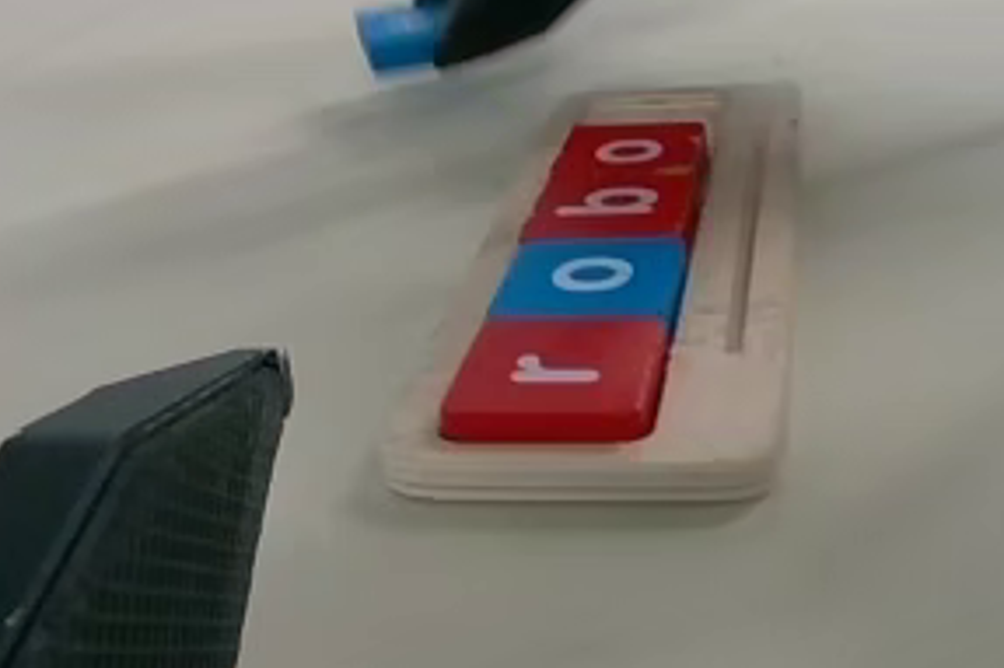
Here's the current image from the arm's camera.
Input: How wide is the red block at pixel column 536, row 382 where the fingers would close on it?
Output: 3.5 cm
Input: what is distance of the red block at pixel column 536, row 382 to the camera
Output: 22.9 cm
